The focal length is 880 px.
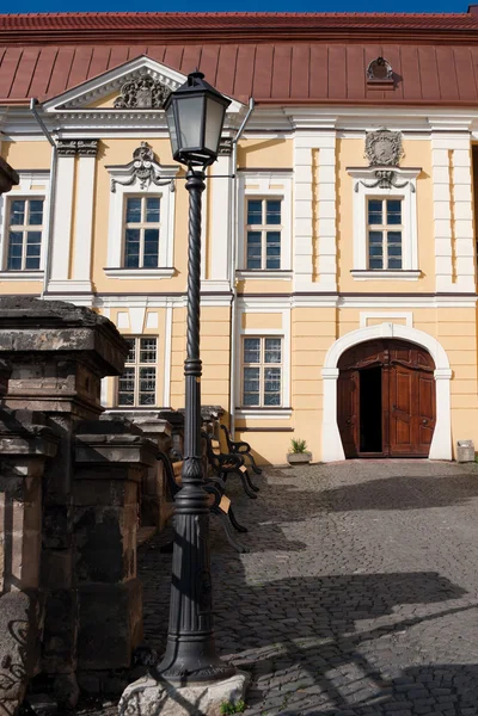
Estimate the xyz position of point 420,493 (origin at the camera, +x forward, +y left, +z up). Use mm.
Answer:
(14070, -2892, -2167)

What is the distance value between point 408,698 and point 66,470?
2332mm

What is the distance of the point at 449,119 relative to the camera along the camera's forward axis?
20.8 meters

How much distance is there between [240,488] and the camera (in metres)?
14.9

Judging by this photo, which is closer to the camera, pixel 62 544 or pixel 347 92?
pixel 62 544

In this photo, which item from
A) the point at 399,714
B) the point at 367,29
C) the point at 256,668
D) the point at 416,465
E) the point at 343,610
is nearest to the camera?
the point at 399,714

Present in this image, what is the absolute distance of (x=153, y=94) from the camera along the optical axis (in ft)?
68.9

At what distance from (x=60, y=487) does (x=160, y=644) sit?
129 centimetres

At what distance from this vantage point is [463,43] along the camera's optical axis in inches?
872

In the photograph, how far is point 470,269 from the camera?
2027 centimetres

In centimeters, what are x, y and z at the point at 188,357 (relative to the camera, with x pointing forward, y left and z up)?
(552, 32, 0)

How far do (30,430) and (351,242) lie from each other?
1651 cm

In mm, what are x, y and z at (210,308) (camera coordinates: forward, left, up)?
(20312, 648, 1144)

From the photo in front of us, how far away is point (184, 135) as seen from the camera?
5.65 meters

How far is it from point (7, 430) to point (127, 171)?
1689 centimetres

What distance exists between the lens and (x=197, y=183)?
5.75 m

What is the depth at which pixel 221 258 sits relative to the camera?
20500mm

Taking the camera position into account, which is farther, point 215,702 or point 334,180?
point 334,180

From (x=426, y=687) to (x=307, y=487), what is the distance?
34.2 feet

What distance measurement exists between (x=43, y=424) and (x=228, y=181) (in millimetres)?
16234

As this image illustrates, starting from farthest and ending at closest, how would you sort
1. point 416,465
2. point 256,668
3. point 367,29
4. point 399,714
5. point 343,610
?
point 367,29
point 416,465
point 343,610
point 256,668
point 399,714

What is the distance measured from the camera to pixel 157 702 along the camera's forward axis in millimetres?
4645

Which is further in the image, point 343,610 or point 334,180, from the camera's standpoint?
point 334,180
